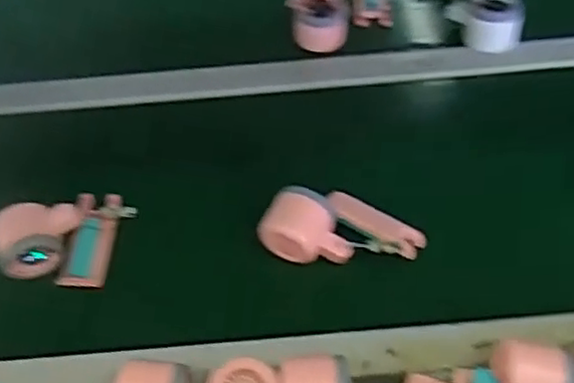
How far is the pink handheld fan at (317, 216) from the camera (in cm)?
65.1
